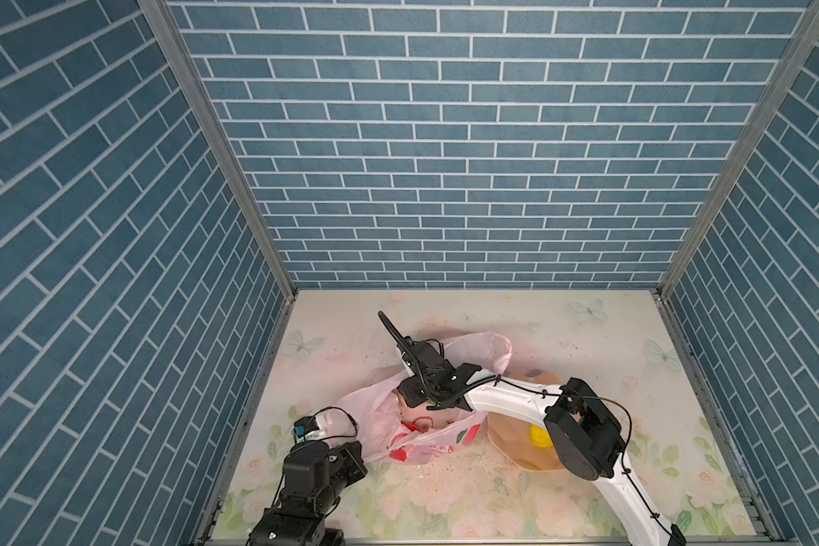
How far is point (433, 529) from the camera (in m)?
0.80
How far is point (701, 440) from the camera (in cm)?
93.2
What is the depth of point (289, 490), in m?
0.58
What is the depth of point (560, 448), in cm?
57.1
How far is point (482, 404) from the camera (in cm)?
67.5
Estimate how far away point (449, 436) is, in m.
0.78
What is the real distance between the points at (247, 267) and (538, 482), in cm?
91.2
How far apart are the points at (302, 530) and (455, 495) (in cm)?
37.2
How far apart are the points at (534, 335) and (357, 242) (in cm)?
57.1
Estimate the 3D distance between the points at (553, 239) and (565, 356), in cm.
33.3
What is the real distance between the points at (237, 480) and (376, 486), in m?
0.31
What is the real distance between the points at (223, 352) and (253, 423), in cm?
18.3
